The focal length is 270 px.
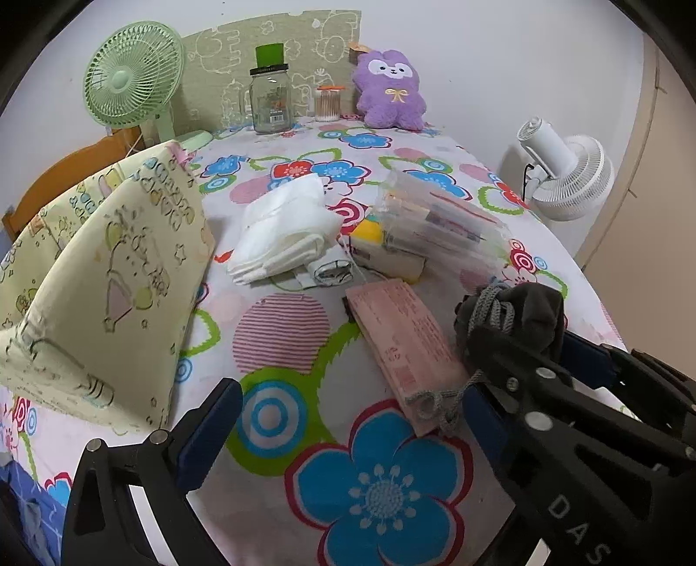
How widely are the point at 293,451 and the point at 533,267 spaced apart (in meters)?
0.225

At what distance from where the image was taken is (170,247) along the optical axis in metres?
0.124

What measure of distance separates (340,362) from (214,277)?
0.113 metres

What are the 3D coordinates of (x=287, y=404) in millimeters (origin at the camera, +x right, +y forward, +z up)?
(-31, 124, -49)

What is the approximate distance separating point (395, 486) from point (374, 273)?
0.131 m

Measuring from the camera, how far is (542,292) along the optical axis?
9.4cm

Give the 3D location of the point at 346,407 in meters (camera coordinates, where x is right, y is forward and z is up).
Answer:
(-0.002, 0.124, -0.050)

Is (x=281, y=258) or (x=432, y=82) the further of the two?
(x=432, y=82)

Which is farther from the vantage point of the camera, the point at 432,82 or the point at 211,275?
the point at 432,82

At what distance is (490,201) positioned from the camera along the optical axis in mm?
258

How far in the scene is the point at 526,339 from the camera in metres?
0.092

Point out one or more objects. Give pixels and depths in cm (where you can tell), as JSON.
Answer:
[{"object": "pink paper packet", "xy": [400, 344], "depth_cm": 13.5}, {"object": "purple plush toy", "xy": [389, 89], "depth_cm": 37.9}, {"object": "green fan", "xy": [130, 77]}, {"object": "folded white cloth", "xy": [282, 226], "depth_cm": 15.4}, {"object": "tablecloth", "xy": [278, 439], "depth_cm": 11.2}, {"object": "glass jar", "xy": [269, 99]}]

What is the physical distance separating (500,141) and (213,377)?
846mm

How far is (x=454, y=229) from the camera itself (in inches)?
5.90

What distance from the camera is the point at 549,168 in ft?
1.542

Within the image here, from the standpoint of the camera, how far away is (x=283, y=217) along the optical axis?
0.158 metres

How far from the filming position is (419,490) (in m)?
0.097

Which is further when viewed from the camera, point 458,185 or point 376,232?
point 458,185
